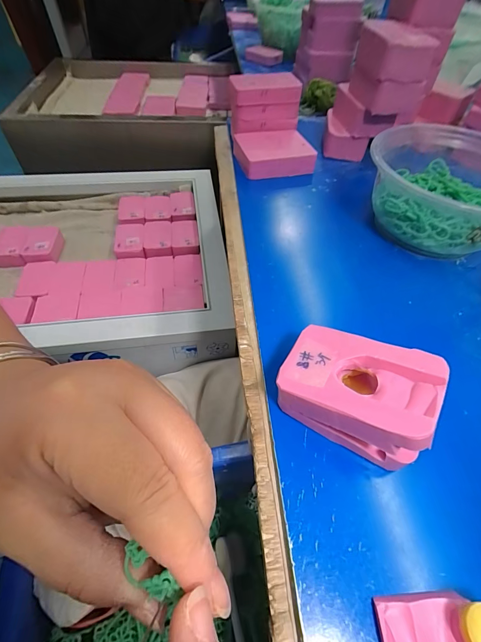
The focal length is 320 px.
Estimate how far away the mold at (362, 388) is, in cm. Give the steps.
Edges: (277, 375), (438, 420)
Actual span ≈ 8.5 cm
Span in pixels = √((438 - 277)² + (420 - 375)²) = 167 px
Distance = focal length × actual span / span in pixels = 320 × 8.5 / 167 = 16.3 cm
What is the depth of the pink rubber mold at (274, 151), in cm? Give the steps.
Edges: (235, 157), (316, 150)
Actual span ≈ 8.8 cm
Span in pixels = √((316 - 235)² + (157 - 150)²) = 81 px
Distance = focal length × actual span / span in pixels = 320 × 8.8 / 81 = 34.8 cm
